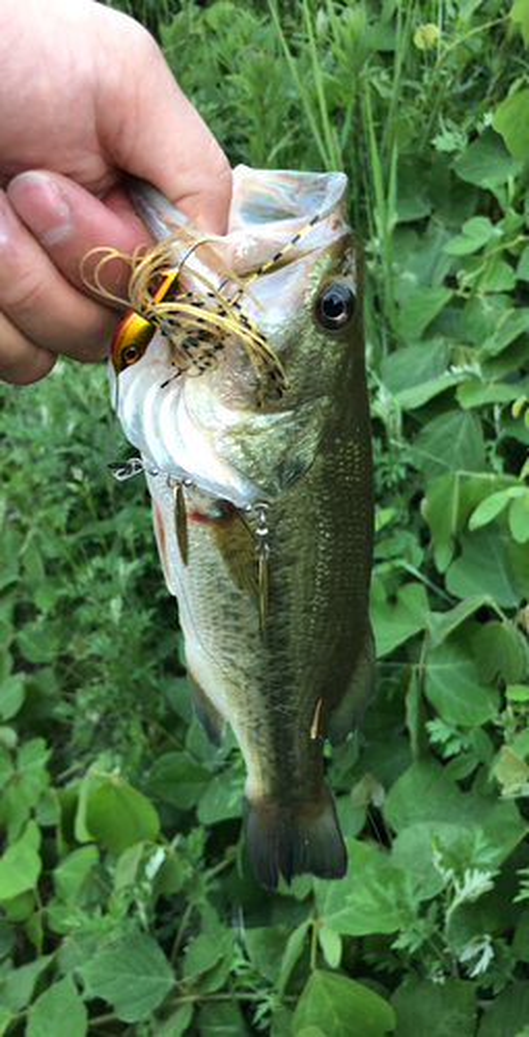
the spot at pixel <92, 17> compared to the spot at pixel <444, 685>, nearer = spot at pixel <92, 17>
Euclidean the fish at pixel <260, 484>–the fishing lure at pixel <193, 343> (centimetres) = 4.9
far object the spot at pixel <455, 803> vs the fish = spot at pixel <455, 803>
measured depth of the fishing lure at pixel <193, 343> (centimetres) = 28.5
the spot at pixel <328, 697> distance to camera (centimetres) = 33.8
